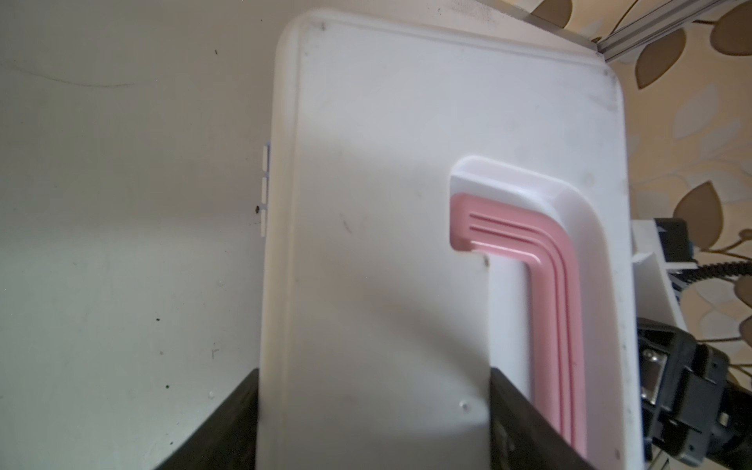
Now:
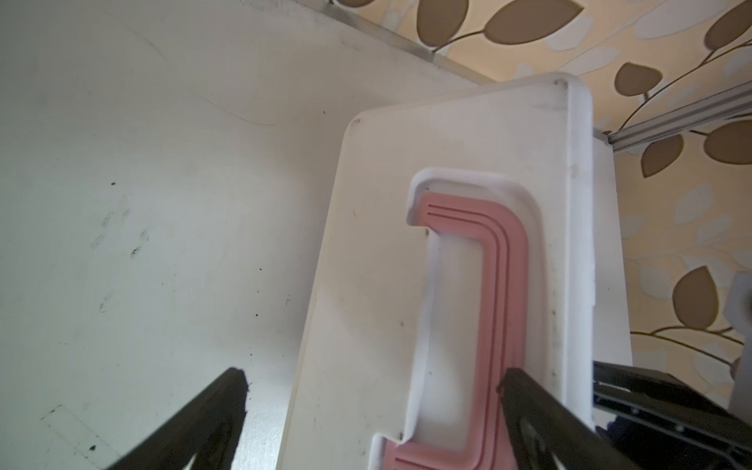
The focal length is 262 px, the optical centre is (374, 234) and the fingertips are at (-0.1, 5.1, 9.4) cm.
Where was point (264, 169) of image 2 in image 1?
[132, 161]
